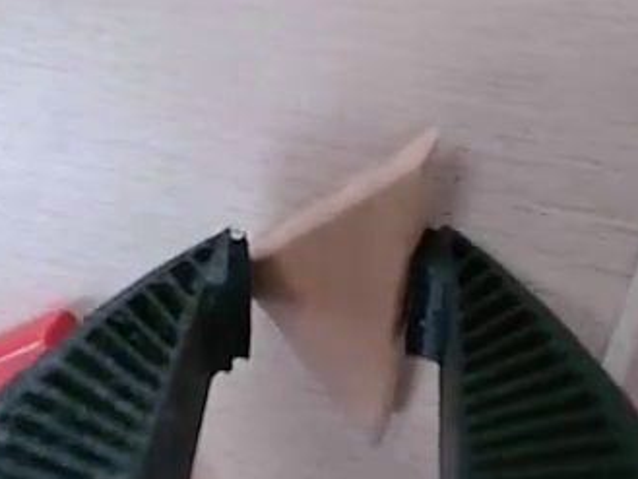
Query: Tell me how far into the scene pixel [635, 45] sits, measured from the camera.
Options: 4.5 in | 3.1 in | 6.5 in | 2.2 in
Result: 4.5 in
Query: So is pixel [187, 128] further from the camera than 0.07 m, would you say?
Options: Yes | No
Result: Yes
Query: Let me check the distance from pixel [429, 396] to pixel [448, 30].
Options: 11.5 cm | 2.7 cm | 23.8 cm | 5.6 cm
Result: 5.6 cm
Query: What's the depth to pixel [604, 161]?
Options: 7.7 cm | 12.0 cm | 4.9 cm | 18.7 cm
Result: 12.0 cm
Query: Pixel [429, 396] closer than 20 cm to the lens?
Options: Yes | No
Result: Yes
